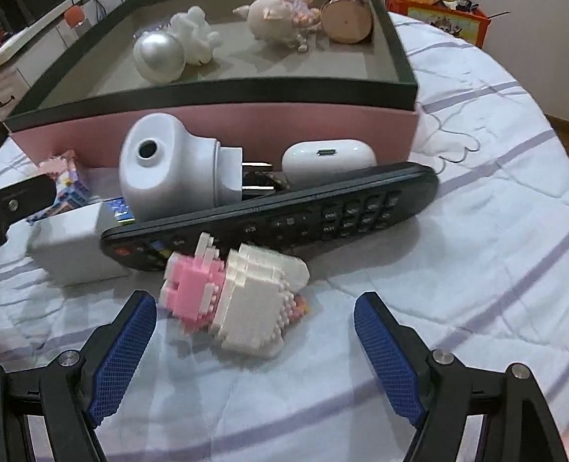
1. I need to know if the surface at (436, 177) is closer than 5 centimeters to the camera. Return a boolean.
false
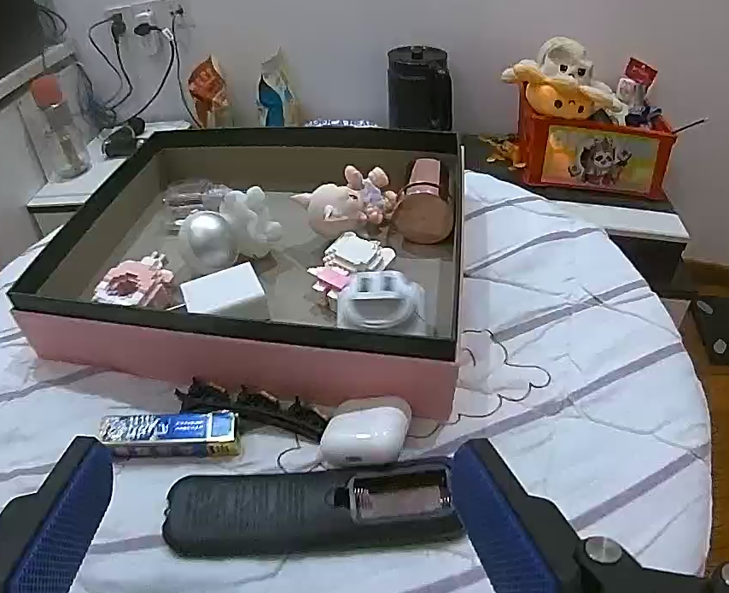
2. I need to know if the surface at (174, 486) is closer than 10 centimeters to the camera. Return a boolean.
false
